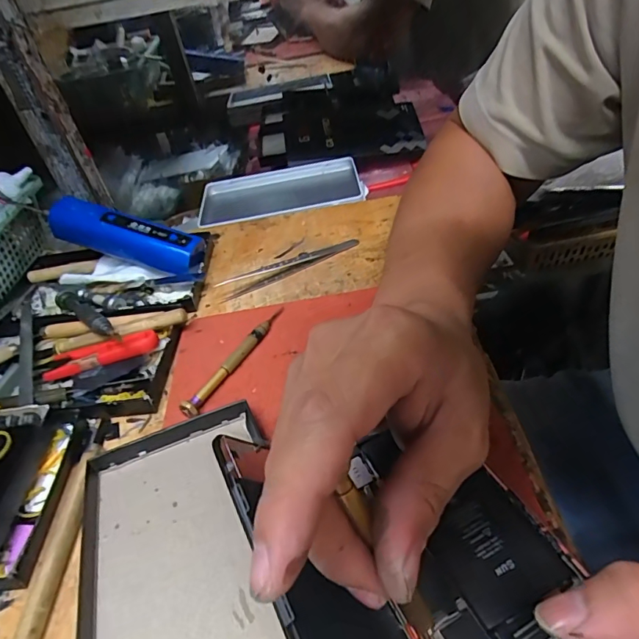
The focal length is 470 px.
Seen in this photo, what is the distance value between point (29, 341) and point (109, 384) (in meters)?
0.10

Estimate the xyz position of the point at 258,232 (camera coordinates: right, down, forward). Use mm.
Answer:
(-59, -85, 456)

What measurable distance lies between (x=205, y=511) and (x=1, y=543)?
4.45 inches

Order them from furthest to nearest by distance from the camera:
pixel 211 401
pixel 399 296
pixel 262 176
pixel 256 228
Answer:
pixel 262 176, pixel 256 228, pixel 211 401, pixel 399 296

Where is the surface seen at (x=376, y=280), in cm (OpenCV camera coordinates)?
(4.6, -3.2, 37.6)

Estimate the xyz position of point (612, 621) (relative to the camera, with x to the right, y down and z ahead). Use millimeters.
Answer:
(88, 91, 141)

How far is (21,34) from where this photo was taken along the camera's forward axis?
333mm

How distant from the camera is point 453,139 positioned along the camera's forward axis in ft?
1.16

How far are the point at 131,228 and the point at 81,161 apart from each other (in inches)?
2.96

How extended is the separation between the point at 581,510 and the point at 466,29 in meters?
0.80

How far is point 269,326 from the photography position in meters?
0.34

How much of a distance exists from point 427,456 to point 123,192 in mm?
721

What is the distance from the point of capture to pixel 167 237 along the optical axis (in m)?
0.40

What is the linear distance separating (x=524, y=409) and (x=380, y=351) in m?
0.37

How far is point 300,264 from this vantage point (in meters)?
0.40

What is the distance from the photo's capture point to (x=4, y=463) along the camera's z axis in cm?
27.0

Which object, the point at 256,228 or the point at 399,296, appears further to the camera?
the point at 256,228

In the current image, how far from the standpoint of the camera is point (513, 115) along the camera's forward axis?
314 mm

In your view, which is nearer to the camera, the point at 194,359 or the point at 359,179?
the point at 194,359

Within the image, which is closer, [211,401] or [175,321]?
[211,401]

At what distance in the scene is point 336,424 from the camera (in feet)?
0.41

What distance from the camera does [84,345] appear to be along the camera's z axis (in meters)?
0.34

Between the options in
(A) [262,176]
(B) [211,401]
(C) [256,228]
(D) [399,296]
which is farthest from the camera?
(A) [262,176]
